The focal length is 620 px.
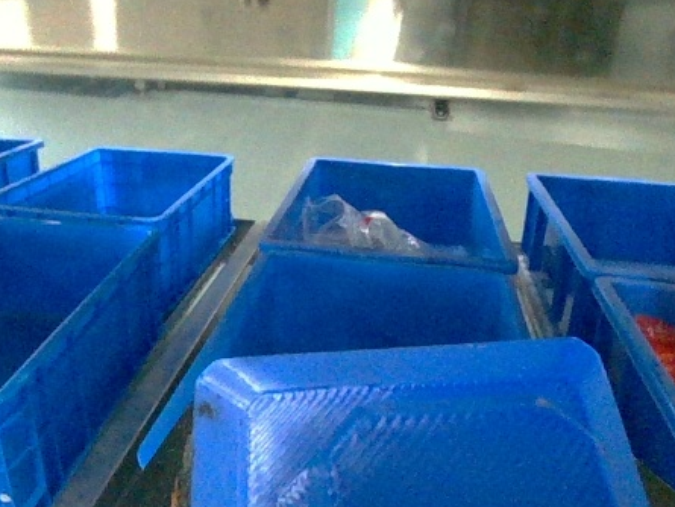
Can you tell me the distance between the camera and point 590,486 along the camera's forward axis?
2.46 inches

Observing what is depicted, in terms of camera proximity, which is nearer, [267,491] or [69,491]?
[267,491]

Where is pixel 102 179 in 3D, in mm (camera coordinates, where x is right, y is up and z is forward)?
(-492, 154, 1271)

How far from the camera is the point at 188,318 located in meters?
0.906

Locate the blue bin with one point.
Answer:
(379, 302)

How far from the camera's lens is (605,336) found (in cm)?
73.5

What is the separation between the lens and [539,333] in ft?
2.417

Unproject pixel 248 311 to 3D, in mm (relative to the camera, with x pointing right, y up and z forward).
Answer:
(-101, -66, 686)

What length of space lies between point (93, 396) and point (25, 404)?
0.136m

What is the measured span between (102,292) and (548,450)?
2.153ft

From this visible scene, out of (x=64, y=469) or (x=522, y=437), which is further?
(x=64, y=469)

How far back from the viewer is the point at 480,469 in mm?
62

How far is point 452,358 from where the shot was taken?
6.6 centimetres

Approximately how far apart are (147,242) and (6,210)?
24.0cm

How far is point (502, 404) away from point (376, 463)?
0.048 ft

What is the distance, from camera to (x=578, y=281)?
0.849 m

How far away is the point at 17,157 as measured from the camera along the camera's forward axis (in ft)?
3.971

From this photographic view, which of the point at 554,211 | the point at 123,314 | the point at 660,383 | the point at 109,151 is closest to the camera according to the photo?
the point at 660,383
